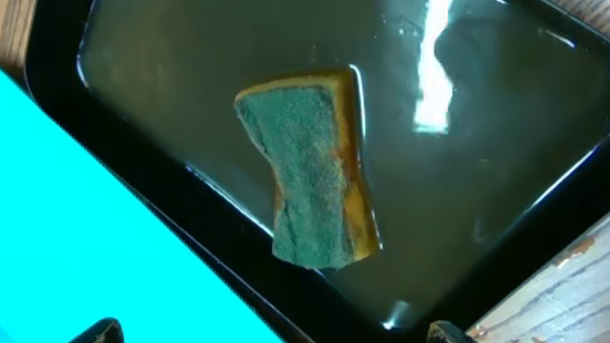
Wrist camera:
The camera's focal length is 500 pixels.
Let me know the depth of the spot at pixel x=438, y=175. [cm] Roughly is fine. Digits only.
24
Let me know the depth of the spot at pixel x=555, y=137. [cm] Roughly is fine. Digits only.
21
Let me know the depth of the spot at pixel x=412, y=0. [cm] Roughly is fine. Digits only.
22
